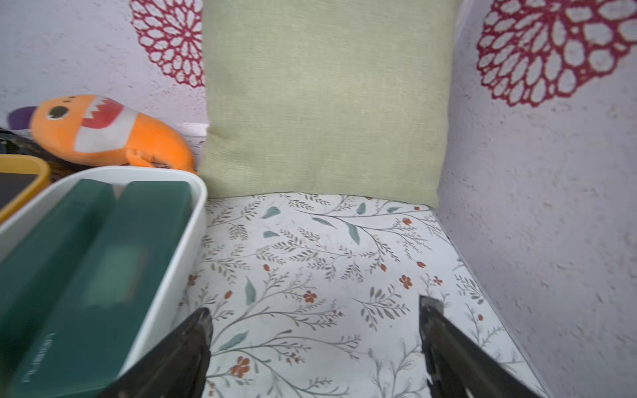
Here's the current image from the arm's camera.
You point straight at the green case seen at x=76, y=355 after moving 6.7 in to the left and 3.1 in down.
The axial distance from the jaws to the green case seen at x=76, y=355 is 1.2 in.
